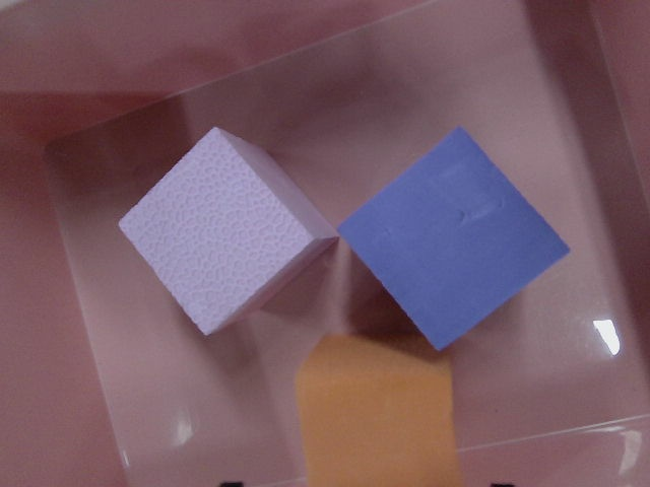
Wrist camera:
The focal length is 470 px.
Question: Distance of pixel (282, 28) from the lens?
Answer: 0.227 meters

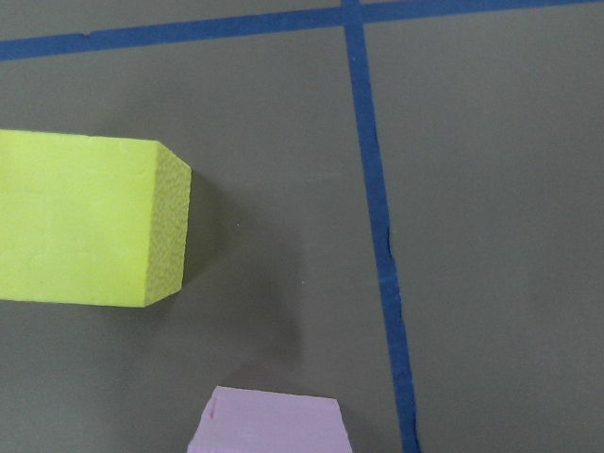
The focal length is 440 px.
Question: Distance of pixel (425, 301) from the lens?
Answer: 0.220 meters

